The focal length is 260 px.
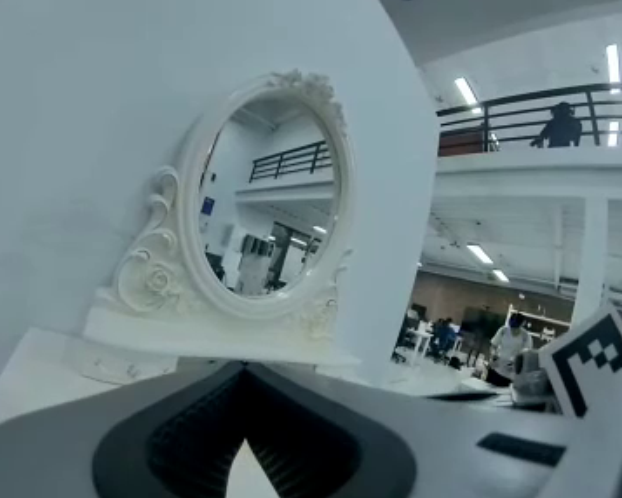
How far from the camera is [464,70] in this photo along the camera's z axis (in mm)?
4096

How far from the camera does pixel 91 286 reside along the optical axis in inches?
16.84

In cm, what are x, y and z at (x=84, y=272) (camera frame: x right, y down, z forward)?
(-46.1, 5.6, 41.6)

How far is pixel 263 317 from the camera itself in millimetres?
678

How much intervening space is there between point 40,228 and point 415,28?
17.883 feet

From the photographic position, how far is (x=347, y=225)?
849 mm

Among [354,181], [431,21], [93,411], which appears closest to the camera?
[93,411]

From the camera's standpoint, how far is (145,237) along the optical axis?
18.39 inches

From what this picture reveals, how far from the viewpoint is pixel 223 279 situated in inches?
24.67

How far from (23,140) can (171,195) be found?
340 mm

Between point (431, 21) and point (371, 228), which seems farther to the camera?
point (431, 21)

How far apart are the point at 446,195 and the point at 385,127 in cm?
276.4

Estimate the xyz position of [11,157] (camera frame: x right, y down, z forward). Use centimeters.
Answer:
(-56.7, -18.0, 28.5)

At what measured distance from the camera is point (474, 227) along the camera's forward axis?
4.364 metres

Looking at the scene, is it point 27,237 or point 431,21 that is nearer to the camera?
point 27,237

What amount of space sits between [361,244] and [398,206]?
28.1 centimetres

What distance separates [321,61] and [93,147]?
72.1 cm

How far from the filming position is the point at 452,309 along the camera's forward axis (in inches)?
253.36

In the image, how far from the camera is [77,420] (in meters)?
0.046

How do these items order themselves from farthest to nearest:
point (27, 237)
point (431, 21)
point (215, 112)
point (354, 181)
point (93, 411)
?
1. point (431, 21)
2. point (354, 181)
3. point (215, 112)
4. point (27, 237)
5. point (93, 411)

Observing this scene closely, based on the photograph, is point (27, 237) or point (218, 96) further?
point (218, 96)

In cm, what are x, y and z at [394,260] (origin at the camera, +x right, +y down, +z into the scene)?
(34.9, 4.8, 112.0)

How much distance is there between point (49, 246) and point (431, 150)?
155.8 centimetres
